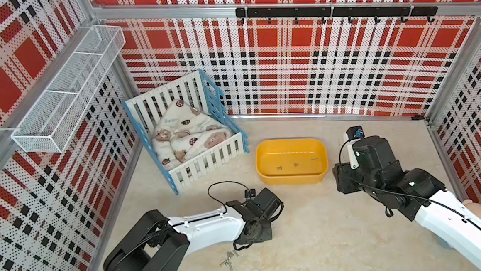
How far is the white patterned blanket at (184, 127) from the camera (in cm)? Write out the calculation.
Endpoints: (169, 102), (199, 152)
True size ~ 21.6 cm
Size in pixels = sqrt((199 - 169)**2 + (152 - 102)**2) = 58 px
Focal length ~ 300 px
Depth = focal length * true size / size in pixels = 300 * 21.6 / 58 = 111.7 cm
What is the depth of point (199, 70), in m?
1.112
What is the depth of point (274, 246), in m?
0.903
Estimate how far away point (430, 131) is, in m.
1.221
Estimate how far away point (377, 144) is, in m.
0.565
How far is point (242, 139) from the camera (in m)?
1.070
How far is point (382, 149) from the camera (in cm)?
56.7
